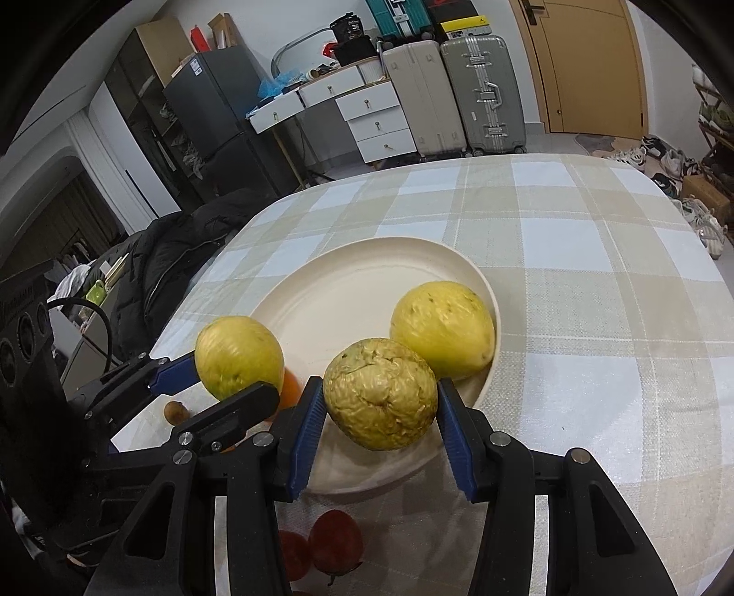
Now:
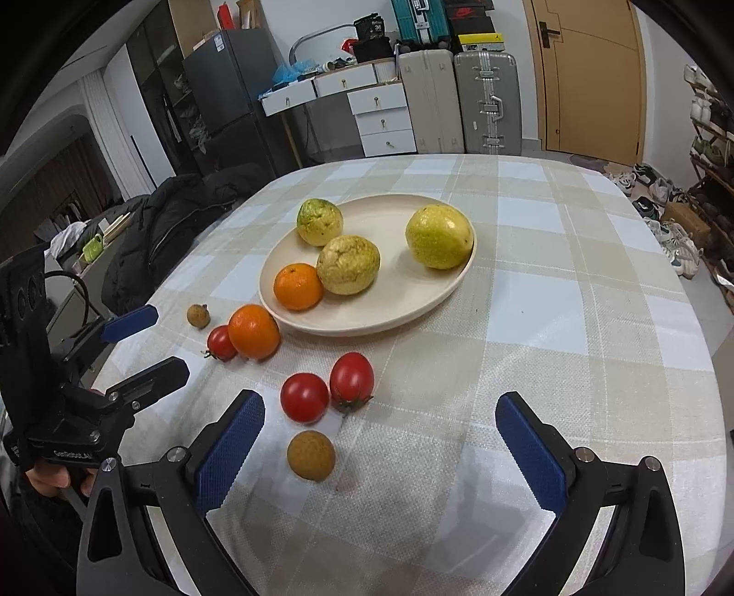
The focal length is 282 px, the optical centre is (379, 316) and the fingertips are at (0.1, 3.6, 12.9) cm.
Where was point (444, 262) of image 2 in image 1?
[460, 374]
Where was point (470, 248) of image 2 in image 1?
[491, 353]
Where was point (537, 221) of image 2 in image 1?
[575, 256]
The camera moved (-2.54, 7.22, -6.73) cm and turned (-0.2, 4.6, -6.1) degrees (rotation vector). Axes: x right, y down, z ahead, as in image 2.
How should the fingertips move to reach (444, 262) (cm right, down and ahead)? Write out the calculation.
Match in image 1: (460, 374)
Lens distortion: small
Corrected for the turn = (460, 374) rotated by (0.2, -4.6, 6.1) degrees = (430, 379)
Parallax in y = 379 - 262 = 117 px
Pixels from centre = 379 - 316 = 63 px
Depth = (focal length * move down - pixels from centre * move ahead) / parallax = (282 * 7.22 - 63 * (-6.73)) / 117 = (2036.04 - (-423.99)) / 117 = 2460.03 / 117 = 21.0 cm
Right of the camera ~ 5.0 cm
Down from the camera ~ -4.2 cm
Offset = (right, down, depth) - fingertips = (5.0, -4.2, 21.0) - (0.1, 3.6, 12.9) = (4.9, -7.8, 8.1) cm
Between the fingers? no
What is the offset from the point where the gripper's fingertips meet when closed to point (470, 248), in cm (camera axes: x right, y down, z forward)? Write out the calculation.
Match in image 1: (491, 353)
Lens distortion: small
Corrected for the turn = (491, 353) rotated by (0.2, -4.6, 6.1) degrees = (461, 361)
Parallax in y = 361 - 248 = 113 px
Pixels from centre = 361 - 316 = 45 px
Depth = (focal length * move down - pixels from centre * move ahead) / parallax = (282 * 7.22 - 45 * (-6.73)) / 113 = (2036.04 - (-302.85)) / 113 = 2338.89 / 113 = 20.7 cm
Right of the camera ~ 7.0 cm
Down from the camera ~ -5.3 cm
Offset = (right, down, depth) - fingertips = (7.0, -5.3, 20.7) - (0.1, 3.6, 12.9) = (6.9, -8.9, 7.8) cm
Between the fingers? no
